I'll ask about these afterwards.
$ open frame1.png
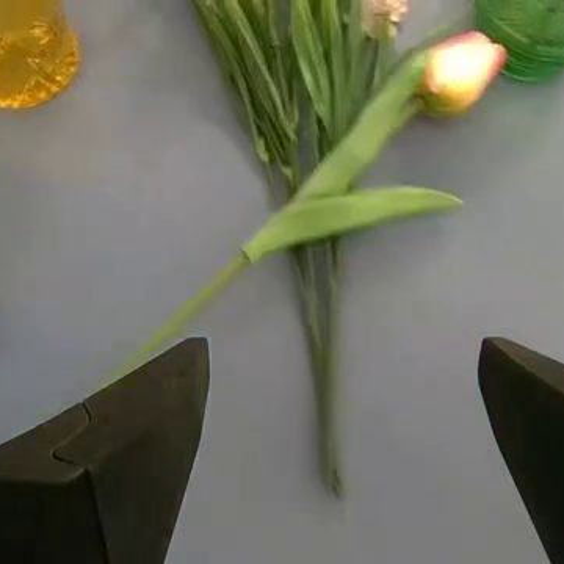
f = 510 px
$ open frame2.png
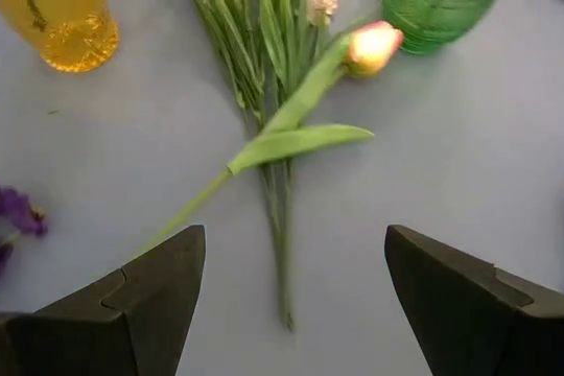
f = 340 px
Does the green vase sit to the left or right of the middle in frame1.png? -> Right
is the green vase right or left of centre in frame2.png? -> Right
